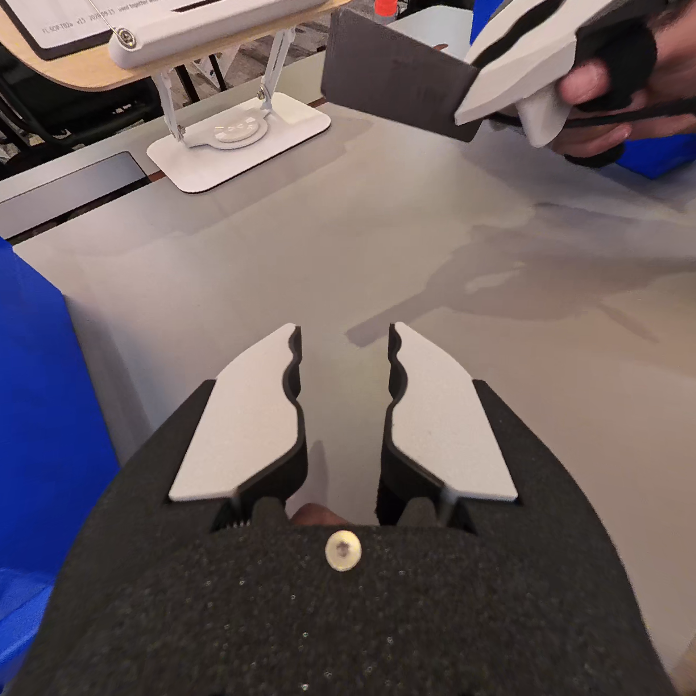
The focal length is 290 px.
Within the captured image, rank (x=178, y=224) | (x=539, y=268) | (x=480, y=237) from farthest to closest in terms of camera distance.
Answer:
1. (x=178, y=224)
2. (x=480, y=237)
3. (x=539, y=268)

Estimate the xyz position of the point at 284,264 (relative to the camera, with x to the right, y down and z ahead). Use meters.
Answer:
(-0.061, -0.080, 0.278)

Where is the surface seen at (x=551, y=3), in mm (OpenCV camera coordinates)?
(109, -184, 156)

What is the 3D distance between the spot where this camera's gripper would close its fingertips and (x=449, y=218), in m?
0.213

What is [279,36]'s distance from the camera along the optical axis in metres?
0.329

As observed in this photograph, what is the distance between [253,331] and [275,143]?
292 millimetres

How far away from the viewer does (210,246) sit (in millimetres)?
300

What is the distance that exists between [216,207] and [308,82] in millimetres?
321

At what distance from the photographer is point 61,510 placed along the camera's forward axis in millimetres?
130

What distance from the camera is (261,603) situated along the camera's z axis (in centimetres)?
4.3

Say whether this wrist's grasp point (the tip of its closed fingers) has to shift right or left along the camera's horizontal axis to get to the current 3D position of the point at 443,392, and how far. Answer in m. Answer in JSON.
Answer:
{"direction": "right", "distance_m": 0.030}

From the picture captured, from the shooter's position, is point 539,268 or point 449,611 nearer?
point 449,611

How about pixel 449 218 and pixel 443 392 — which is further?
pixel 449 218

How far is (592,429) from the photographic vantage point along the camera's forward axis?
18.1 centimetres

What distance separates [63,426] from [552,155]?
0.491m

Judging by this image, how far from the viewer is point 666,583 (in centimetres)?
14.3

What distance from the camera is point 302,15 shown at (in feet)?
0.943

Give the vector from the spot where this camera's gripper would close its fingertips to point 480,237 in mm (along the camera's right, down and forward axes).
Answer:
(124, -93, 128)

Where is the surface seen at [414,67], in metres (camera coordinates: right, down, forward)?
(0.033, -0.140, 0.145)

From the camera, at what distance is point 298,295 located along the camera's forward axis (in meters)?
0.257

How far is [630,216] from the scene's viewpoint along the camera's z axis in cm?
26.6

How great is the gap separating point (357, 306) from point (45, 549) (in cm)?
21.4

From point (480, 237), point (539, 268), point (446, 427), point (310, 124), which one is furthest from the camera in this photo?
point (310, 124)

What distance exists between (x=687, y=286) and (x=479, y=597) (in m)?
0.313

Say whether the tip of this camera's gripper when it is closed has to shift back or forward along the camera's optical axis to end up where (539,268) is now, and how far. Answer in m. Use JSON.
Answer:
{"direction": "forward", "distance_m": 0.103}

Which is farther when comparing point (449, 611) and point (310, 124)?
point (310, 124)

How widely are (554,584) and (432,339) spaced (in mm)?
184
